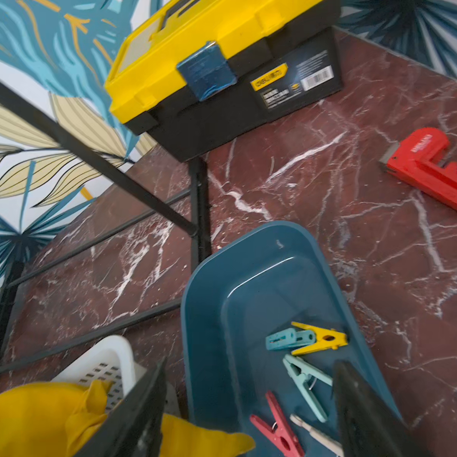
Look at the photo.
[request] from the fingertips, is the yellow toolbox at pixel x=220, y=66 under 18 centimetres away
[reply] No.
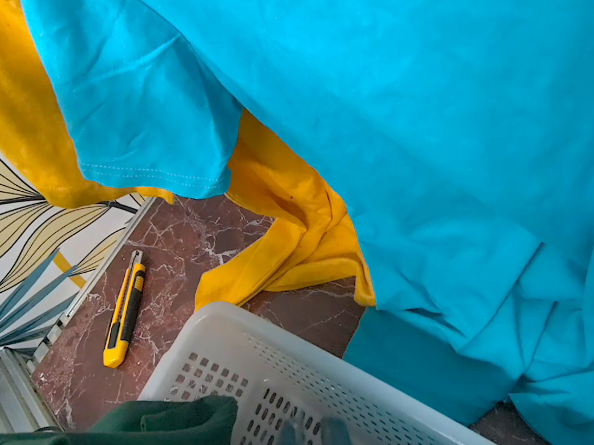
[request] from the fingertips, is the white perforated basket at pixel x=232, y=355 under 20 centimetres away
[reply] No.
